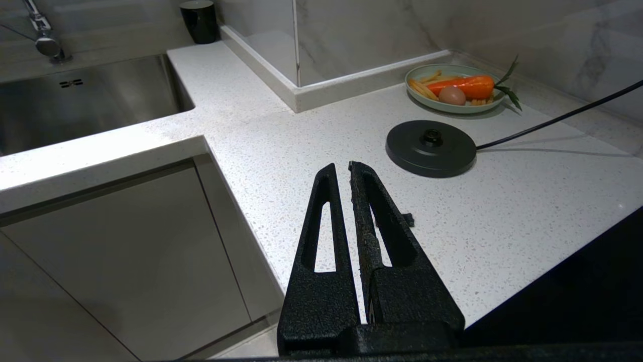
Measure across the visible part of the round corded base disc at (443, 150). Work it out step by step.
True size ~ 13.5 cm
Endpoints: (386, 143), (475, 154)
Size in pixels = sqrt((475 - 386)**2 + (154 - 143)**2) = 90 px
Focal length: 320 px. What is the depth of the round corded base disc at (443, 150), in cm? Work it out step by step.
Distance from the camera = focal length * true size / size in pixels = 320 * 13.5 / 90 = 48.0 cm
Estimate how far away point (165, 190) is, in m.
0.620
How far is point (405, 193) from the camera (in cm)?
45.1
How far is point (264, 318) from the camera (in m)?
1.101
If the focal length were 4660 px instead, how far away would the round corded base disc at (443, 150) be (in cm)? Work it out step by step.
Distance from the camera = focal length * true size / size in pixels = 4660 * 13.5 / 90 = 699.0 cm
